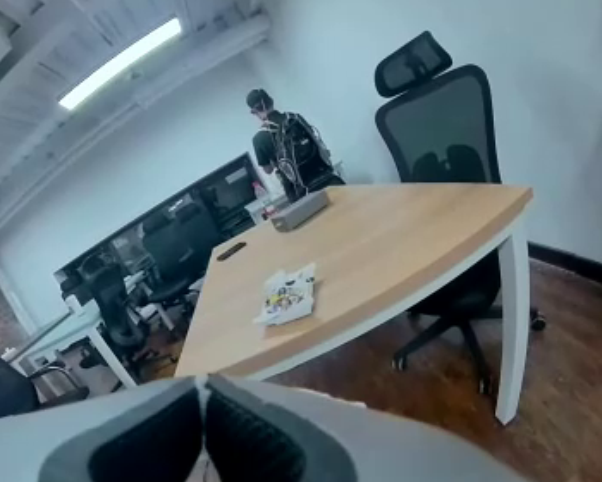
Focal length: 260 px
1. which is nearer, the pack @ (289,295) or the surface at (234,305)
pack @ (289,295)
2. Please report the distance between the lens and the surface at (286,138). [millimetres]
1768
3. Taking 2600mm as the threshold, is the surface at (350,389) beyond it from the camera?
nope
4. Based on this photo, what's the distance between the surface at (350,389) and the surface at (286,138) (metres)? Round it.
1.53
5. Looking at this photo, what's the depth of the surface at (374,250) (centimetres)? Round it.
58
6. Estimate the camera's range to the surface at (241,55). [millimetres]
3030
